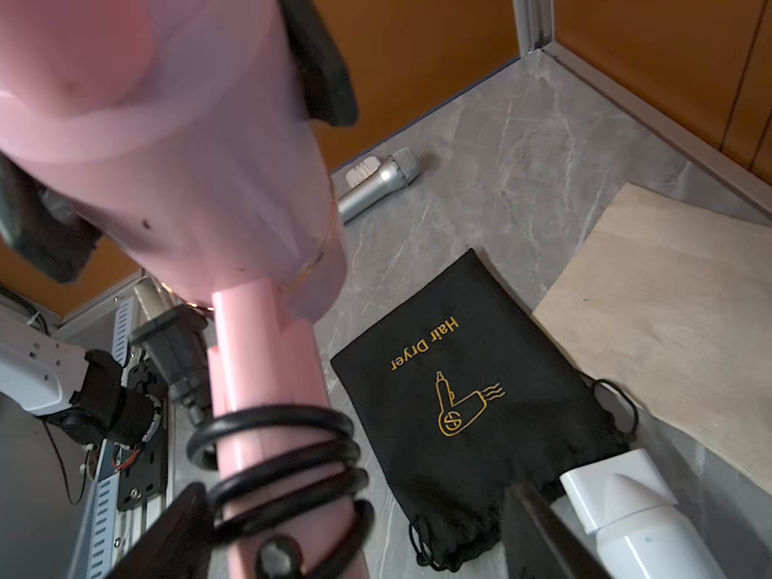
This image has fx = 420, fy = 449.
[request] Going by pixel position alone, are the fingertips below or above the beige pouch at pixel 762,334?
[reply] below
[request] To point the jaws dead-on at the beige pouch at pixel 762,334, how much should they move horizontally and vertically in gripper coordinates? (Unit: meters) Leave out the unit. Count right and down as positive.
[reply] (0.340, 0.121)
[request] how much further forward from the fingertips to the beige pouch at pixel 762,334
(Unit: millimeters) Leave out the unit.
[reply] 235
